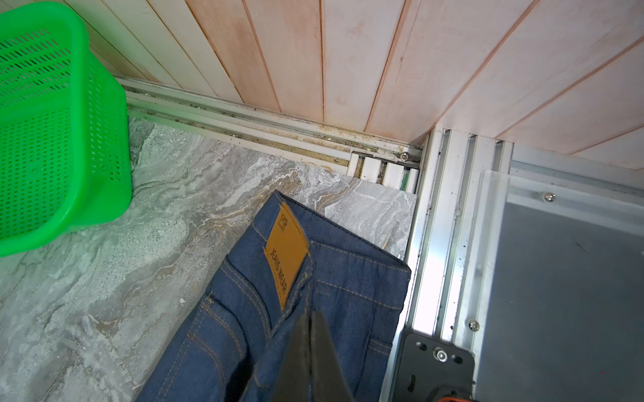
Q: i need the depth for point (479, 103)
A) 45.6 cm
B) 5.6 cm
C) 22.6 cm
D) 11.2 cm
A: C
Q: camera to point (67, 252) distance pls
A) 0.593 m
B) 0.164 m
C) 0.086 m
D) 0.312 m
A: D
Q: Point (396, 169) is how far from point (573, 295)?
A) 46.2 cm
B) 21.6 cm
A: B
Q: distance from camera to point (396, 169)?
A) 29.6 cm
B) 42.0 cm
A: A
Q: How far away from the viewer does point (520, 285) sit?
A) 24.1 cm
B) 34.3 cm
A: A
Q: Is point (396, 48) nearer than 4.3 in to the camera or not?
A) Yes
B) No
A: B
